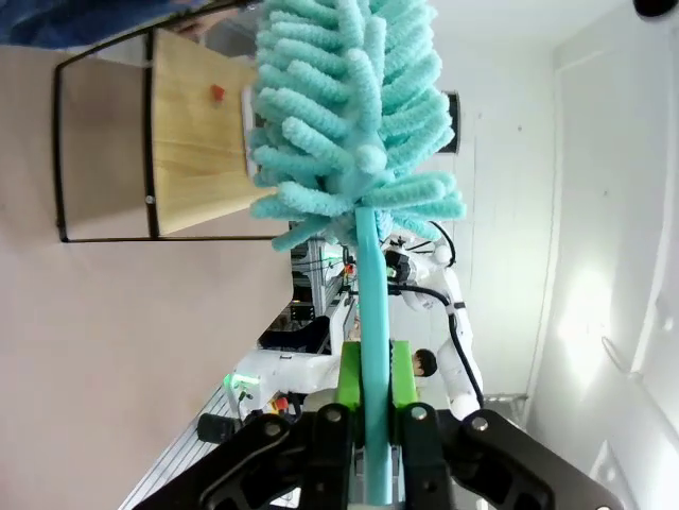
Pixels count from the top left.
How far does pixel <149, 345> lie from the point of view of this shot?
approx. 53.5 centimeters

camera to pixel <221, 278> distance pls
approx. 76.1 centimeters

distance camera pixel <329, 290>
approx. 240.1 centimeters

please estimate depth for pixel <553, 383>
approx. 339.3 centimeters

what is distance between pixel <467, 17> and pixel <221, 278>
approx. 289.9 centimeters

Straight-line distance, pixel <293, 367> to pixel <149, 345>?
approx. 58.8 centimeters

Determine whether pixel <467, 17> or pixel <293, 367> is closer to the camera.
pixel <293, 367>

